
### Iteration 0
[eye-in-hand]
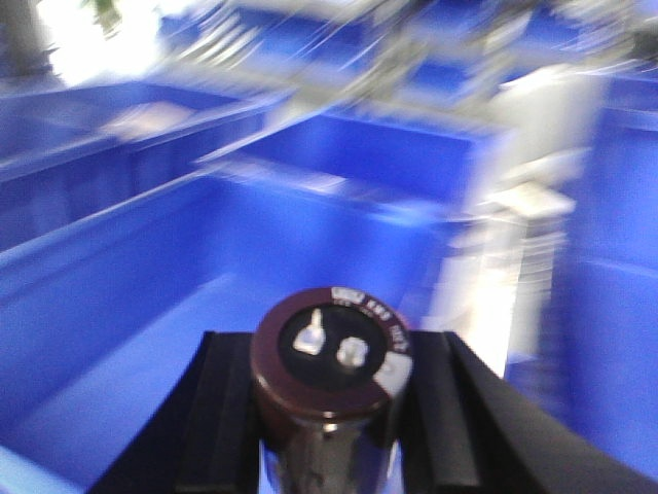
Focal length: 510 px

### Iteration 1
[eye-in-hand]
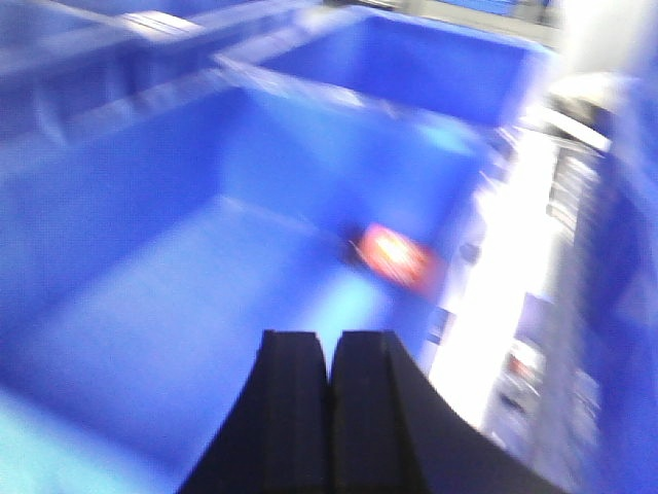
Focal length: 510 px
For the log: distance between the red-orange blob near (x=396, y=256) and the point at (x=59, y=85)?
384 mm
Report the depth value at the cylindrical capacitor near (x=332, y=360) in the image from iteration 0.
88 mm
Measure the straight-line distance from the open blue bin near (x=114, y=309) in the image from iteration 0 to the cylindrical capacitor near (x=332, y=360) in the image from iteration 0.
450 mm
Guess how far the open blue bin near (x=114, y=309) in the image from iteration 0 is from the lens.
484 mm
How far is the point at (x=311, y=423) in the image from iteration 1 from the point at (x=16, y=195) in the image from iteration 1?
364 mm
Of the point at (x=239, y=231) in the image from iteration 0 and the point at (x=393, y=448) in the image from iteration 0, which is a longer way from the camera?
the point at (x=239, y=231) in the image from iteration 0
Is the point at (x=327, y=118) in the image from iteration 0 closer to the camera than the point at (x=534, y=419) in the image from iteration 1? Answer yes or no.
no
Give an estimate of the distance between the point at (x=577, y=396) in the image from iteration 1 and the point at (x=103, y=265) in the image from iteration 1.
433 mm
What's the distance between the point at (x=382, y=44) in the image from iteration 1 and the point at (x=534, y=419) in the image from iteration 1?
692 mm
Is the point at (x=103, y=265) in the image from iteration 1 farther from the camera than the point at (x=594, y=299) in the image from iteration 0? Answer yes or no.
no
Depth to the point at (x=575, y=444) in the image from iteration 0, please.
73 mm
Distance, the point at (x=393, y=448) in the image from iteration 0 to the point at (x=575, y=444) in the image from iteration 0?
38 mm
